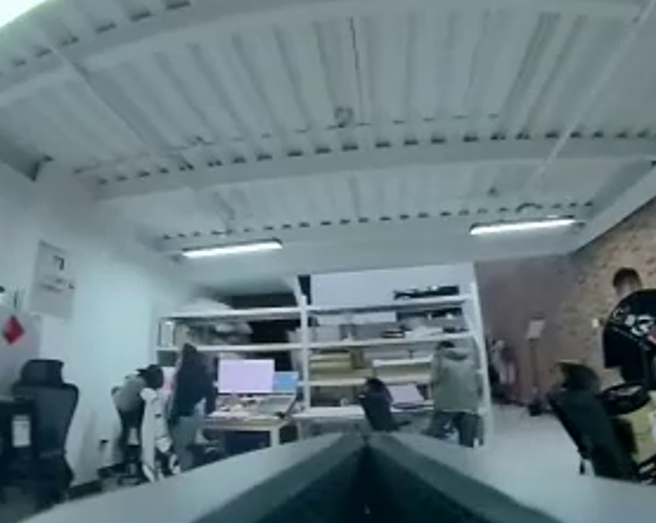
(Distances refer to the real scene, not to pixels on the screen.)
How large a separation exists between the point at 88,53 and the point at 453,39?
11.268 feet

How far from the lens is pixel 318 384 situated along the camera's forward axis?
6.537 meters

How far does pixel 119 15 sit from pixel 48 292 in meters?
3.909

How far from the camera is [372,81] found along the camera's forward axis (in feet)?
11.993

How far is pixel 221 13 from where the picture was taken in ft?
8.380

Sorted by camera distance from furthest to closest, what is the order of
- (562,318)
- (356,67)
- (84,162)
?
(562,318), (84,162), (356,67)

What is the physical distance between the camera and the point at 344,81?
3.678m

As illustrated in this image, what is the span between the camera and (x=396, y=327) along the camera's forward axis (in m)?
7.066

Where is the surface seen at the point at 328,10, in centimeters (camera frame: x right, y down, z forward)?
(-4.6, -200.6, 249.8)

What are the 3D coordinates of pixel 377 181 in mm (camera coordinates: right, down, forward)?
(800, -1325, 5678)

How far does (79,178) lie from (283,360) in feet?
17.104

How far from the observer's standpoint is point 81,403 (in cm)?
494.7

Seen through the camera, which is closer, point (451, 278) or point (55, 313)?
point (55, 313)

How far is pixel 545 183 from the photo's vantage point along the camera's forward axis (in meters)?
5.248

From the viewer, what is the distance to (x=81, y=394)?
498.8 cm

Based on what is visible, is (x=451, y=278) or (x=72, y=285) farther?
(x=451, y=278)

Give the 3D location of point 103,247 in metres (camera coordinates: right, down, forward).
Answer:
(-3.977, -0.236, 5.875)

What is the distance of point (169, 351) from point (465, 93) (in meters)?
7.332

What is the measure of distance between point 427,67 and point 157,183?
4368 mm

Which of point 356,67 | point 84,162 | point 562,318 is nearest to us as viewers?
point 356,67

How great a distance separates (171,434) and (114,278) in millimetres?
3773

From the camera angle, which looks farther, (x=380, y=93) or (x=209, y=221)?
(x=209, y=221)

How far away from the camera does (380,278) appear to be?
7.727m
